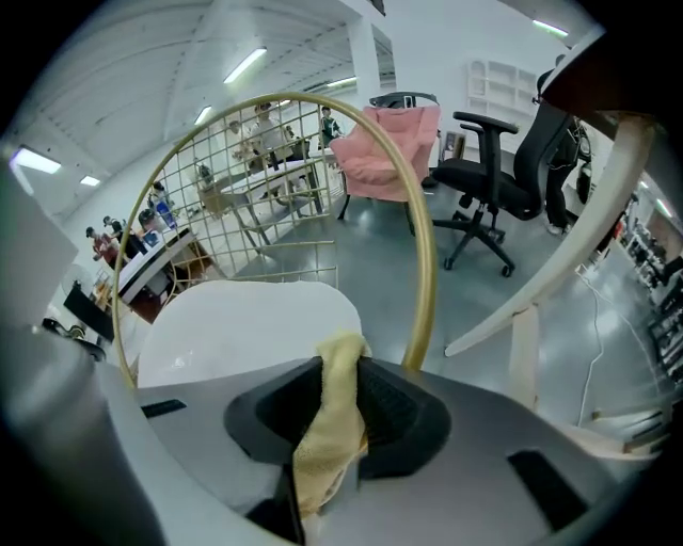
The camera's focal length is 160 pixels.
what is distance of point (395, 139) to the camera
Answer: Point (395, 139) sits about 100.5 centimetres away.
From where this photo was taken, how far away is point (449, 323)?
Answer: Point (449, 323) sits about 59.1 centimetres away.
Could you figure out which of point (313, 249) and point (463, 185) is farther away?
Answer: The more distant is point (313, 249).
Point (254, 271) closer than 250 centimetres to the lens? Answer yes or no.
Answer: yes
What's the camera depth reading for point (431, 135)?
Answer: 72.5 centimetres or so.
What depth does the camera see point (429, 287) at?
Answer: 7.6 centimetres, roughly.
